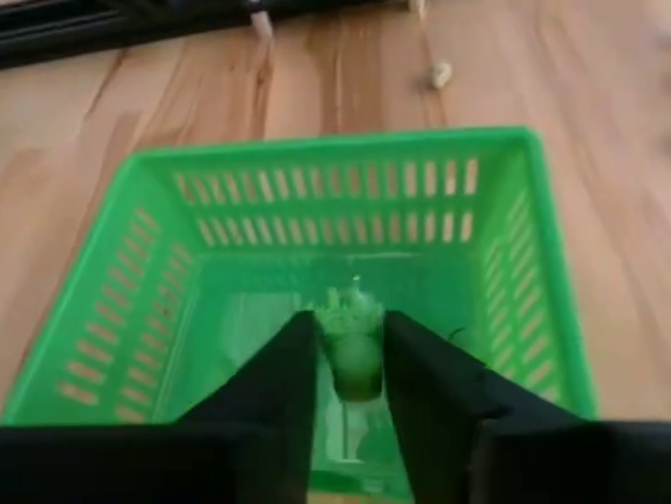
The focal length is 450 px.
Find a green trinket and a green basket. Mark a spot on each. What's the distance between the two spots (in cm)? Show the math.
Green trinket: pixel (351, 340), depth ≈ 10.0 cm
Green basket: pixel (527, 280), depth ≈ 13.5 cm
Gap across the image ≈ 5.7 cm
Depth gap = 13.5 − 10.0 = 3.5 cm
Distance = √(gap across the image² + depth gap²) = √(5.7² + 3.5²) = 6.7 cm
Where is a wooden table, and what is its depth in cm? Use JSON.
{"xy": [24, 182], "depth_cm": 27.8}
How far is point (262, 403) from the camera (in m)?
0.063
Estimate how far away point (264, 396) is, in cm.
6.5
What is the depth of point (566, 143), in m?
0.213
